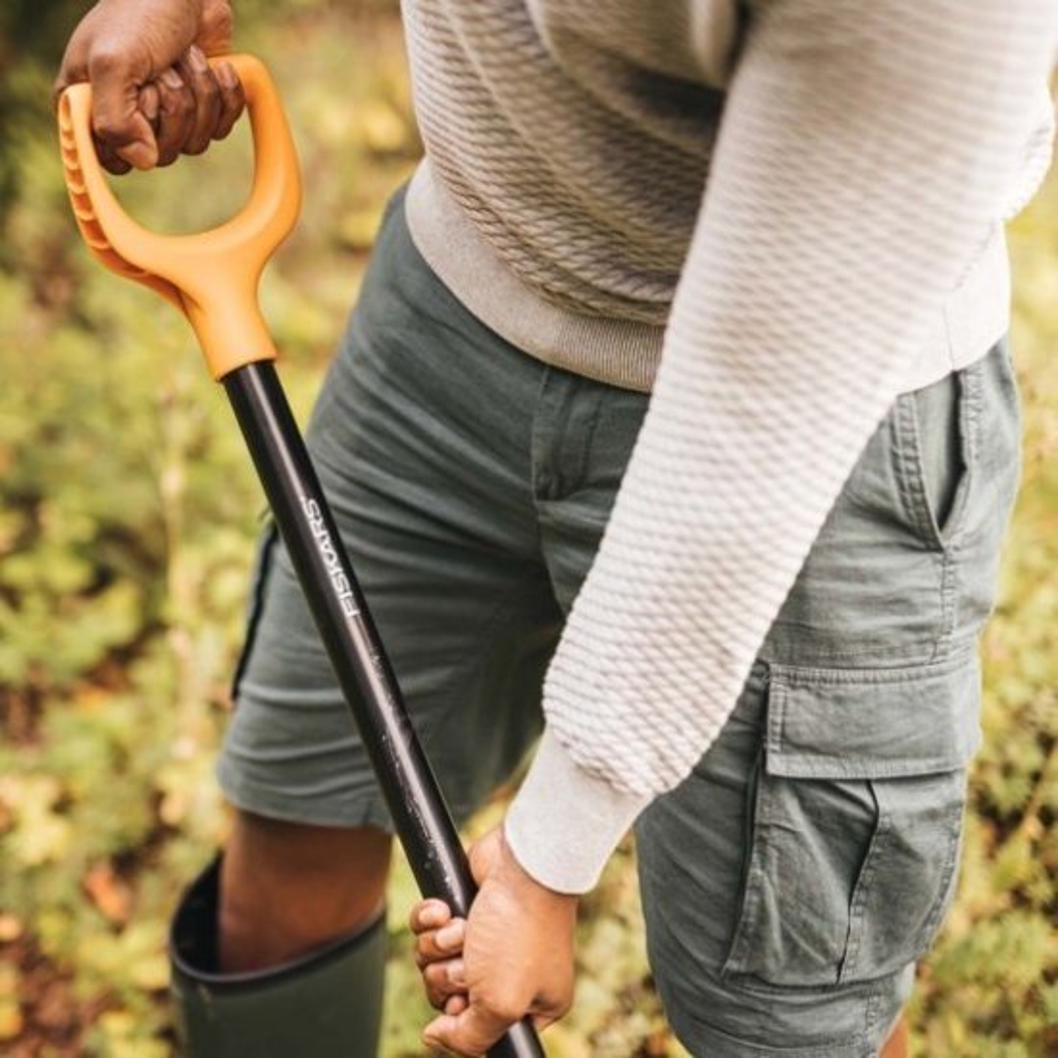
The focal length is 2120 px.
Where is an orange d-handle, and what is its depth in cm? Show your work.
Position in the image: (201, 256)
Edge pixels: (89, 87), (274, 356)
Apparent size = sqrt((274 - 89)**2 + (356 - 87)**2) = 326 px
Actual size ~ 22.4 cm
Depth = focal length * actual size / apparent size = 2120 * 22.4 / 326 = 145.7 cm
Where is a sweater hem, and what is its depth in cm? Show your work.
Position in the image: (643, 343)
Edge pixels: (441, 279), (1001, 337)
Apparent size = sqrt((1001 - 441)**2 + (337 - 279)**2) = 563 px
Actual size ~ 35.3 cm
Depth = focal length * actual size / apparent size = 2120 * 35.3 / 563 = 132.9 cm
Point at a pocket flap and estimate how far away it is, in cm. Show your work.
Position in the image: (874, 720)
Edge pixels: (768, 730), (978, 710)
Apparent size = sqrt((978 - 768)**2 + (730 - 710)**2) = 211 px
Actual size ~ 13.1 cm
Depth = focal length * actual size / apparent size = 2120 * 13.1 / 211 = 131.6 cm
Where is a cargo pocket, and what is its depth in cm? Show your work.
Position in the image: (855, 822)
Edge pixels: (797, 987), (905, 668)
Apparent size = sqrt((905 - 797)**2 + (987 - 668)**2) = 337 px
Actual size ~ 21.4 cm
Depth = focal length * actual size / apparent size = 2120 * 21.4 / 337 = 134.6 cm
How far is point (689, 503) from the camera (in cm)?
111.6
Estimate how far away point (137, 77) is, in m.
1.42
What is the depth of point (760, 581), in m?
1.13
